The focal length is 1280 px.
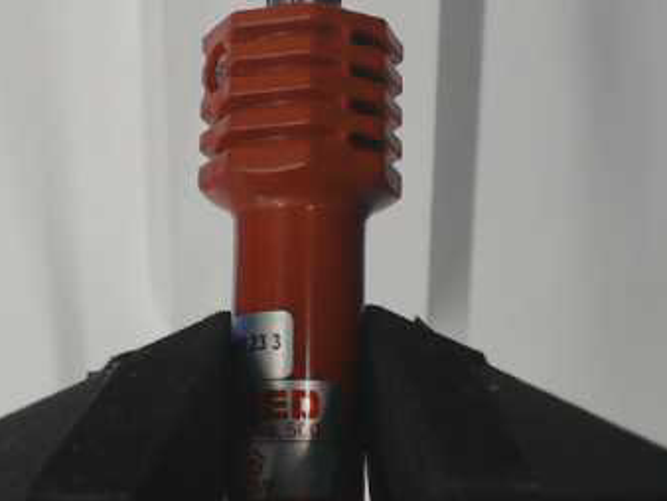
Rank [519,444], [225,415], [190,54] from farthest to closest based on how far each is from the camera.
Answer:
1. [190,54]
2. [225,415]
3. [519,444]

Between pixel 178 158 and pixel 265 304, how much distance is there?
13.0 cm

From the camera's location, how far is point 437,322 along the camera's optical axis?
0.995ft

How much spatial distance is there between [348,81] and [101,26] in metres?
0.137

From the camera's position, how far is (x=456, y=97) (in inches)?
11.37

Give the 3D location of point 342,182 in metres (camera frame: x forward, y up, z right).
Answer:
(0.150, 0.008, 0.001)

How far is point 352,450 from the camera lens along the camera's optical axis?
0.151 meters

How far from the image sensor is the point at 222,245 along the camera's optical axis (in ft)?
0.936

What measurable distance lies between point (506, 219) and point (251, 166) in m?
0.156

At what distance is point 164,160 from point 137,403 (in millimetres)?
174

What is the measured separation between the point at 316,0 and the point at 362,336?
0.041 metres

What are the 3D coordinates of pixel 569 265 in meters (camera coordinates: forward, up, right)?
(0.303, -0.004, 0.055)

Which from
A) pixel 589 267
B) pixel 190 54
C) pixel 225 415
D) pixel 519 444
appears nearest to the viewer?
pixel 519 444

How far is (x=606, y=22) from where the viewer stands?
0.288 meters

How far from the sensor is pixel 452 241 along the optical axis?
0.979 ft

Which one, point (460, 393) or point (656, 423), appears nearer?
point (460, 393)

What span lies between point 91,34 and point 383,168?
14.0cm

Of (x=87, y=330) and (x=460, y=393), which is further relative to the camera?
(x=87, y=330)

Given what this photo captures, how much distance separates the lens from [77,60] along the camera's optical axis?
10.91 inches

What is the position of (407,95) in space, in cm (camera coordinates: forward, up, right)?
(28.0, 3.4, 1.6)

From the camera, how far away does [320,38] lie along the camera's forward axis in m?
0.151

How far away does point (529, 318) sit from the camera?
305 mm

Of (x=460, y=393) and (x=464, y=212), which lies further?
(x=464, y=212)
